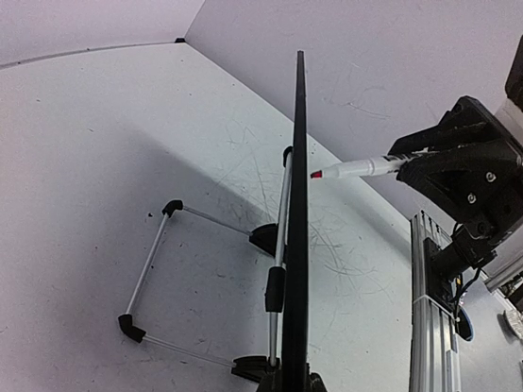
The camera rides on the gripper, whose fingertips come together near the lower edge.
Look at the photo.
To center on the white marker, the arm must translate right.
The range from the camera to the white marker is 17.1 cm.
